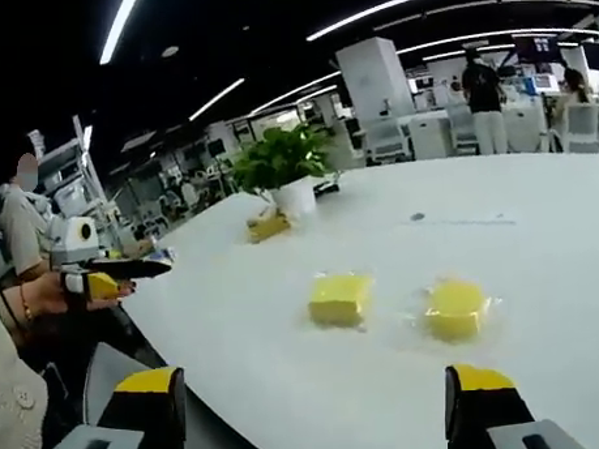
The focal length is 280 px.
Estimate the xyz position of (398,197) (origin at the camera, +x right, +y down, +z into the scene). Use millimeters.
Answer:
(309, -88, 823)

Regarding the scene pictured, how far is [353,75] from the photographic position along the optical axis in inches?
194.10

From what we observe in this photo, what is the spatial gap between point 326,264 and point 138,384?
0.547m

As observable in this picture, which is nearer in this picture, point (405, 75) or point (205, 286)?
point (205, 286)

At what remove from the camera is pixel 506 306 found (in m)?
0.294

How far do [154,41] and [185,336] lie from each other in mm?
3578

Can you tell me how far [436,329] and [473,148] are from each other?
307.3 centimetres

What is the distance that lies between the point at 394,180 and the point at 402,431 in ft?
3.018

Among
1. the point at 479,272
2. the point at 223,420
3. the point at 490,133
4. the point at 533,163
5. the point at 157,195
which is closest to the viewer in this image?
the point at 223,420

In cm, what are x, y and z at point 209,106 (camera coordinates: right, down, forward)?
(-187.5, -248.3, 516.5)

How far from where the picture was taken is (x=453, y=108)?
2630 millimetres

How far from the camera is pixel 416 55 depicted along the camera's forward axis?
15.792 feet

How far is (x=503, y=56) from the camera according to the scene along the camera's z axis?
3898 millimetres

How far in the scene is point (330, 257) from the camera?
63.1 cm

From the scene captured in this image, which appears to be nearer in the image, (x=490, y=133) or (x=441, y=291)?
(x=441, y=291)

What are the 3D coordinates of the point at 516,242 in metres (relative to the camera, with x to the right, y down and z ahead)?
(0.406, 0.023, 0.401)

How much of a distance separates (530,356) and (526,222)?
0.352 m

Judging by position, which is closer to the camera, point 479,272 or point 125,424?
point 125,424

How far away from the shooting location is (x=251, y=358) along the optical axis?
0.409 m

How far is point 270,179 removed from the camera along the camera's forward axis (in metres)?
0.913

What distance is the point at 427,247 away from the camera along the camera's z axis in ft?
1.690

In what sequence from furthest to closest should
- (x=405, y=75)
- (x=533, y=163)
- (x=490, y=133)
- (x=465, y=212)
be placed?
(x=405, y=75) → (x=490, y=133) → (x=533, y=163) → (x=465, y=212)

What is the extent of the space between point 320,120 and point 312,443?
5933 millimetres
